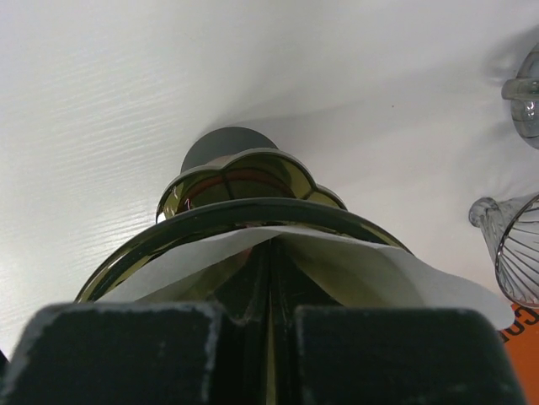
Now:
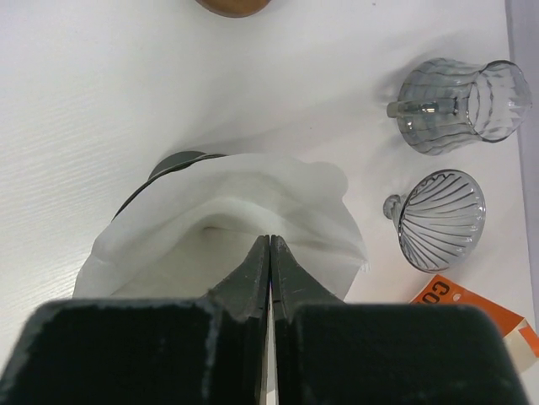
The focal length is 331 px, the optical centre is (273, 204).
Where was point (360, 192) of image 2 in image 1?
[442, 191]
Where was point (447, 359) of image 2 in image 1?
on the gripper
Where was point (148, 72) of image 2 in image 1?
[195, 23]
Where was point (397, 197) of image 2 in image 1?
[492, 201]
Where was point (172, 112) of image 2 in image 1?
[220, 77]
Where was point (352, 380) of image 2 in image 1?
on the gripper
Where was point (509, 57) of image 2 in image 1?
out of view
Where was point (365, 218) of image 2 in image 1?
[444, 222]
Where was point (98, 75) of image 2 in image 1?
[135, 26]
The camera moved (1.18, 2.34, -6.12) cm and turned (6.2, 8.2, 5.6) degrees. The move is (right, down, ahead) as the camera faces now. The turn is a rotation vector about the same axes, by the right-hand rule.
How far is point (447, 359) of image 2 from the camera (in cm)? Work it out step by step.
In image 1: it moves with the camera, so can't triangulate
Estimated depth ≈ 3.1 cm
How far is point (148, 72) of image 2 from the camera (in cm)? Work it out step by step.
In image 1: (195, 23)
Lens distortion: small
Corrected for the turn = (195, 23) rotated by (-6.2, -8.2, -5.6) degrees = (132, 70)
Shift in x = 132 - 148 = -16 px
Pixels from centre = 132 - 273 = -141 px
Depth = (focal length × move right - pixels from centre × move ahead) / shift = (331 × 1.18 - (-141) × (-6.12)) / (-16) = (390.58 - 862.92) / (-16) = -472.34 / (-16) = 29.5 cm
